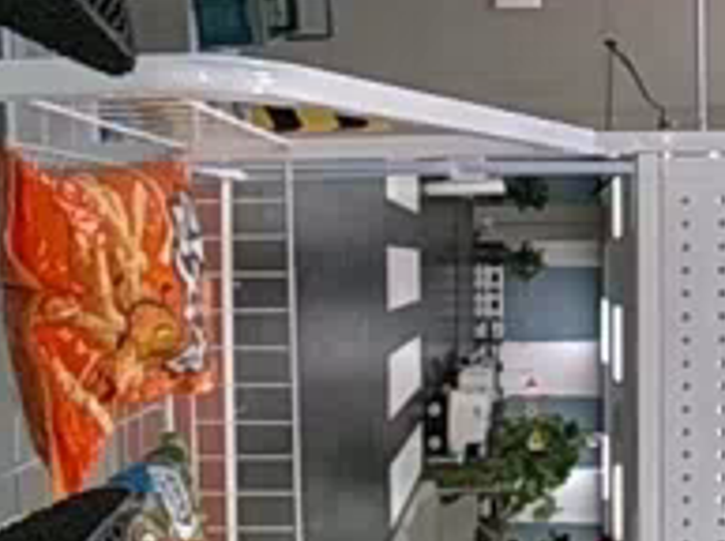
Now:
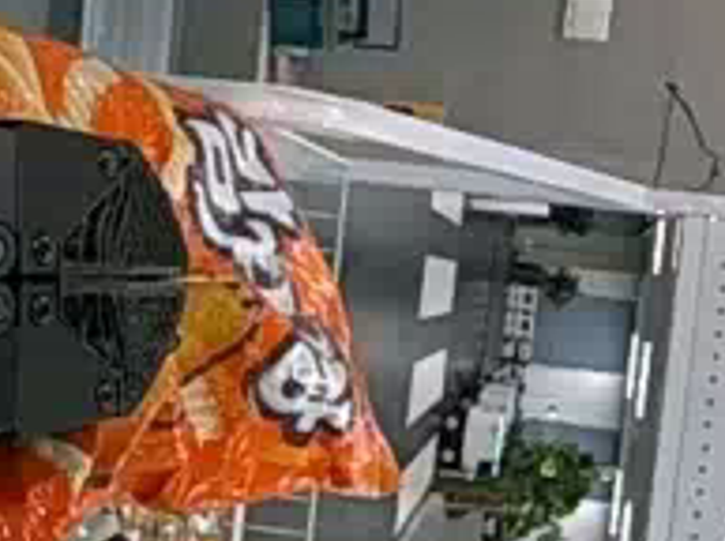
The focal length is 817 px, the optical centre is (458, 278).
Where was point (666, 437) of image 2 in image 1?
[646, 384]
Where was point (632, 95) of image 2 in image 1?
[572, 57]
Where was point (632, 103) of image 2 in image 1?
[573, 65]
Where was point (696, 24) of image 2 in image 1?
out of view
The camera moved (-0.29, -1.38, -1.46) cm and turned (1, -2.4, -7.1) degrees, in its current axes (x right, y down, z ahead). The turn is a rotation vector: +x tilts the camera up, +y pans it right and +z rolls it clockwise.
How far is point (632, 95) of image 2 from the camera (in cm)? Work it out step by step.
Match in image 1: (572, 57)
Lens distortion: small
Corrected for the turn = (572, 57) rotated by (-1, 2.4, 7.1) degrees = (632, 89)
Disparity in y = 89 - 95 = -6 px, too small to triangulate
Depth ≈ 220.6 cm
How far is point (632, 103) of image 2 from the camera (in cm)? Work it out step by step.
Match in image 1: (573, 65)
Lens distortion: small
Corrected for the turn = (573, 65) rotated by (-1, 2.4, 7.1) degrees = (632, 97)
Disparity in y = 97 - 103 = -6 px, too small to triangulate
Depth ≈ 220.8 cm
